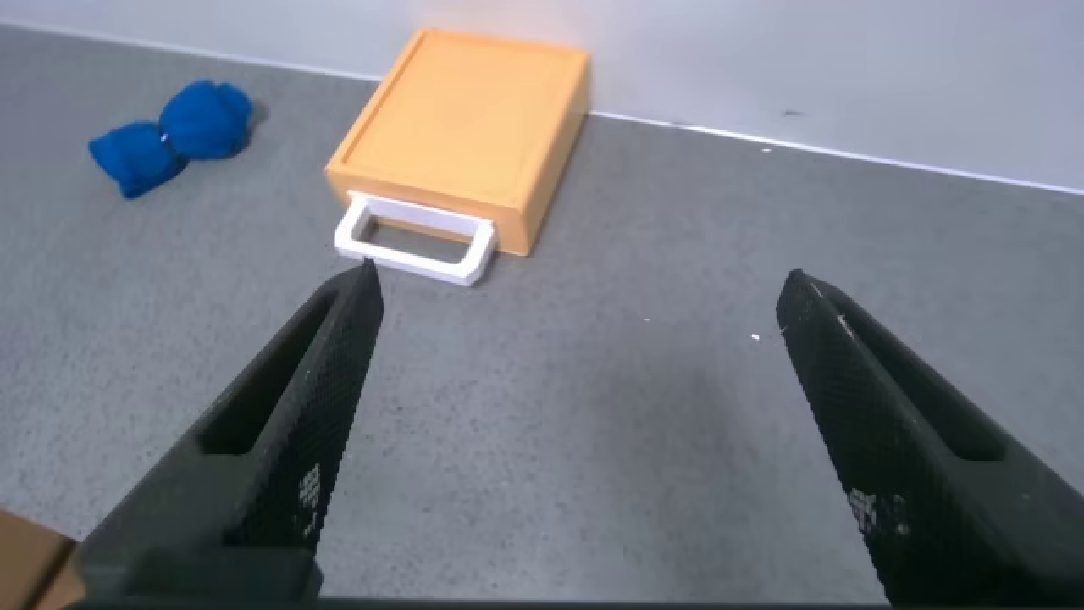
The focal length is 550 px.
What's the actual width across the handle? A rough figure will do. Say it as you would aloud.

sixty-five millimetres

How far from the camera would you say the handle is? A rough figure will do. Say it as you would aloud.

five hundred twenty-seven millimetres

